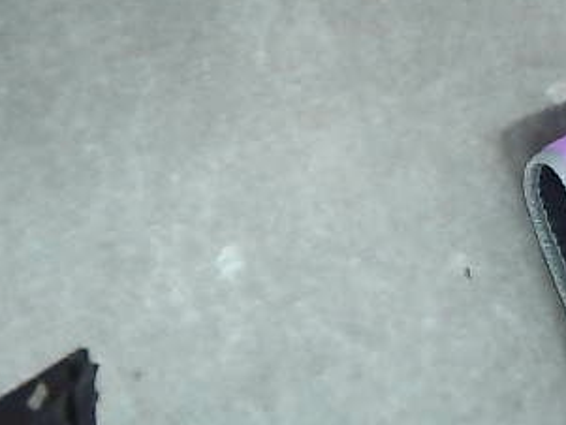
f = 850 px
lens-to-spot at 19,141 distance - 26.2 centimetres
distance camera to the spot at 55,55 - 26.2 centimetres
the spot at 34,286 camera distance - 26.5 centimetres
